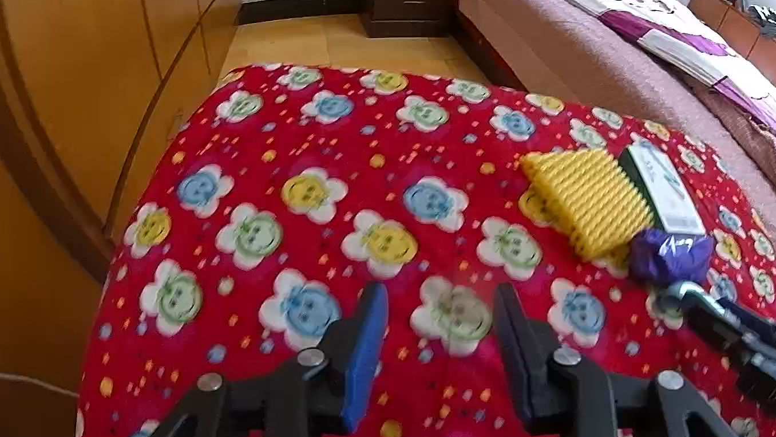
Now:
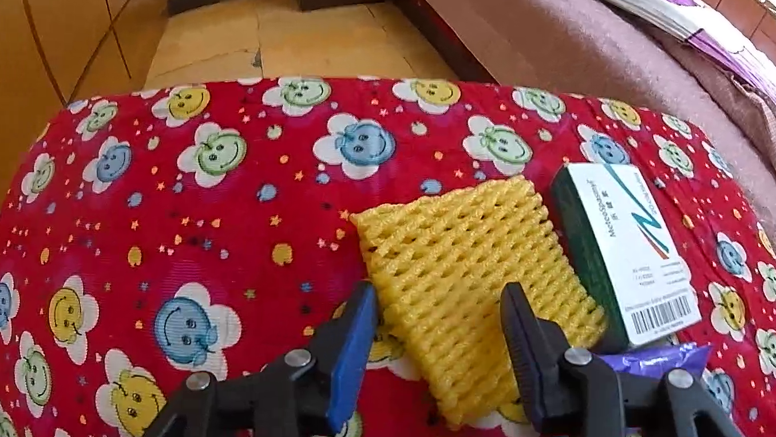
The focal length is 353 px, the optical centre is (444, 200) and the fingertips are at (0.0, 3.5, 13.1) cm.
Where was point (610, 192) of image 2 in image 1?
[651, 162]
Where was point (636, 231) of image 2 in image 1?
[666, 184]
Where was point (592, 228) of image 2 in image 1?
[644, 176]
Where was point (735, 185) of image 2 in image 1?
[735, 184]
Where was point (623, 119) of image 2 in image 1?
[658, 133]
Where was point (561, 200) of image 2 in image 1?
[625, 165]
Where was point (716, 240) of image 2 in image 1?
[718, 208]
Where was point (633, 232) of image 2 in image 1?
[665, 184]
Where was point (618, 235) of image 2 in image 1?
[656, 182]
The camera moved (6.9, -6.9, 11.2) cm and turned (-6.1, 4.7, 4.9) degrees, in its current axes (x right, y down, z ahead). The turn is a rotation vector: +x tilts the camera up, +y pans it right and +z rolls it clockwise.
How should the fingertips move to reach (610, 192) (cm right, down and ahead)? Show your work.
Same point in image 1: (651, 162)
Lens distortion: too large to triangulate
Depth by eye ≈ 15.2 cm
Right of the camera ≈ 7.8 cm
Down from the camera ≈ -0.4 cm
Offset = (right, down, depth) - fingertips = (7.8, -0.4, 15.2) - (0.0, 3.5, 13.1) = (7.8, -3.9, 2.1) cm
Between the fingers? no
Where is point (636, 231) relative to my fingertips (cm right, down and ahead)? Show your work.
Same point in image 1: (666, 184)
Lens distortion: too large to triangulate
Depth by eye ≈ 14.2 cm
Right of the camera ≈ 8.6 cm
Down from the camera ≈ 1.4 cm
Offset = (right, down, depth) - fingertips = (8.6, 1.4, 14.2) - (0.0, 3.5, 13.1) = (8.6, -2.1, 1.1) cm
Between the fingers? no
